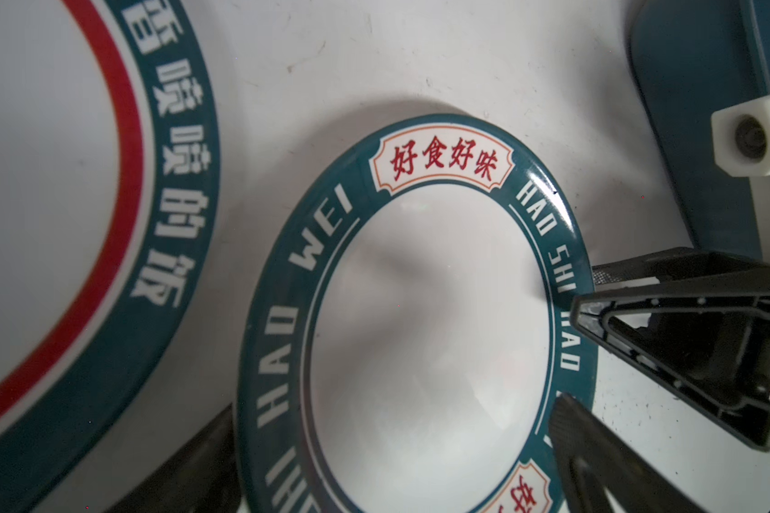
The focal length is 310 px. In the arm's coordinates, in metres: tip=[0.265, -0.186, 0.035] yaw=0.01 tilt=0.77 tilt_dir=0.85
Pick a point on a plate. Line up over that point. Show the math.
Plate: at (414, 348)
Going straight down, the gripper lands at: (365, 386)
Error right in the picture ≈ 0.022 m
Error up in the picture ≈ 0.009 m
Picture right, in the arm's axes = (cos(yaw), sin(yaw)) = (cos(0.01), sin(0.01)) = (1.000, 0.010)
Picture up, in the arm's axes = (-sin(yaw), cos(yaw)) = (-0.010, 1.000)
Move = error right × picture right + error up × picture up = 0.022 × (1.000, 0.010) + 0.009 × (-0.010, 1.000) = (0.022, 0.009) m
New position = tip + move = (0.265, -0.186) + (0.022, 0.009) = (0.287, -0.177) m
Distance to move = √(0.022² + 0.009²) = 0.024 m
Already lined up (within 0.02 m)? 0.024 ≥ 0.02, so no
